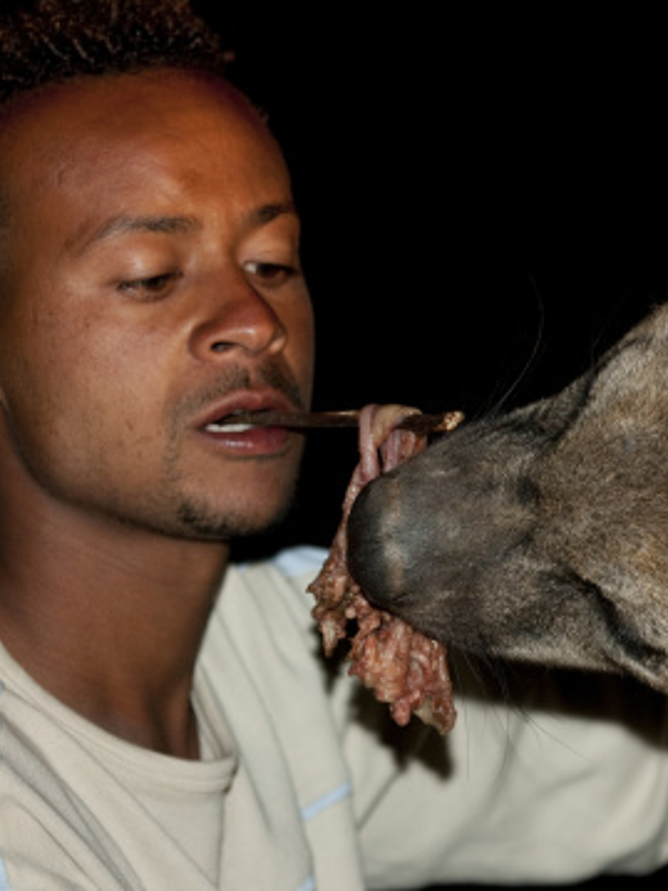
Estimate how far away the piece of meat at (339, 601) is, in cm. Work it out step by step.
Edges: (409, 414), (440, 734)
Real span ≈ 13.9 cm
Span in the image = √((440 − 409)² + (734 − 414)²) = 321 px
Focal length ≈ 2690 px
Depth = focal length × real span / span in the image = 2690 × 13.9 / 321 = 116.5 cm
